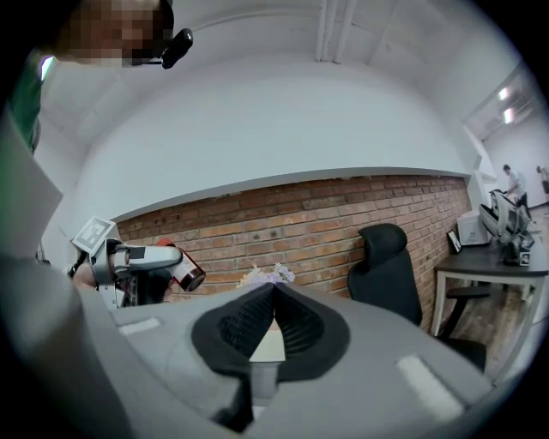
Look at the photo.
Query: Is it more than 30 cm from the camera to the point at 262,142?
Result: Yep
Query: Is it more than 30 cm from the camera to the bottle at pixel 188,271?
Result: Nope
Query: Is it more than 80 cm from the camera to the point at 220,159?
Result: Nope
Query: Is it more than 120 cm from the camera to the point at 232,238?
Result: Nope
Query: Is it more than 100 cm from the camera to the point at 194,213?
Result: Nope
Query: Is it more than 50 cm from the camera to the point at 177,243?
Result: Yep
